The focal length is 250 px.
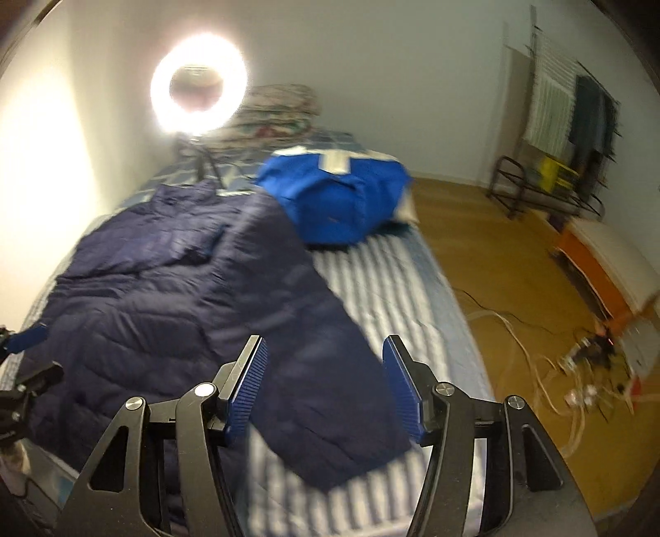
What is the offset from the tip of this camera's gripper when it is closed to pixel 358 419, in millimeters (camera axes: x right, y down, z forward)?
(33, 114, 107)

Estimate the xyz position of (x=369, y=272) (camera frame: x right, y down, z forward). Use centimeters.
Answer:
(7.1, -0.5, 41.6)

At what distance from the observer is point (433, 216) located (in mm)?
1259

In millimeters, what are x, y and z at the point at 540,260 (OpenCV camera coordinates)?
(1181, -81, 1032)

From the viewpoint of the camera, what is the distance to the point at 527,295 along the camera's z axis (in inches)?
32.55

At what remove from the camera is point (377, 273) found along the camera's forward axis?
41.6 cm

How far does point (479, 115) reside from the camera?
132.0 cm

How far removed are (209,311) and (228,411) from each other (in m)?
0.269

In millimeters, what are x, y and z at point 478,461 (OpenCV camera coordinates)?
(171, 209, 190)

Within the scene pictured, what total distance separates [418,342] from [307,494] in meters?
0.233

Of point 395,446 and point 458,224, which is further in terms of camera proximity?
point 458,224

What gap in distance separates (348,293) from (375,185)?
212 mm

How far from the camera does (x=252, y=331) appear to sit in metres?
0.304

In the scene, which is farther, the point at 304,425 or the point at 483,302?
the point at 483,302

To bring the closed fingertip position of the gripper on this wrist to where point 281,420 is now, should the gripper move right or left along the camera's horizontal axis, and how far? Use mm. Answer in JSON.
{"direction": "left", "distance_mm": 49}

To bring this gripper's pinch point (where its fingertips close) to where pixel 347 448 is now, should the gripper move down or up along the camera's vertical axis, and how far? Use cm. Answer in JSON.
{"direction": "down", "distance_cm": 13.7}

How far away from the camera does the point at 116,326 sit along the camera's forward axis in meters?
0.262

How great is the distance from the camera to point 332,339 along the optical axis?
310 mm

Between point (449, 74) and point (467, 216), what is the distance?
1.002 metres

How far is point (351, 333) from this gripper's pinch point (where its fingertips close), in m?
0.194

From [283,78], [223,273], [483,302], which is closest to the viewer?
[223,273]

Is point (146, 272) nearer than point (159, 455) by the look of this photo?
No

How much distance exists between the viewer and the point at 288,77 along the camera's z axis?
1.190 meters

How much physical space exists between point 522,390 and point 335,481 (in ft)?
2.216

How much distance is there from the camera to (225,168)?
0.851 metres

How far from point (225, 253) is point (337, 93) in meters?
1.445

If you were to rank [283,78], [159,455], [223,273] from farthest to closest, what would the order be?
[283,78] → [223,273] → [159,455]
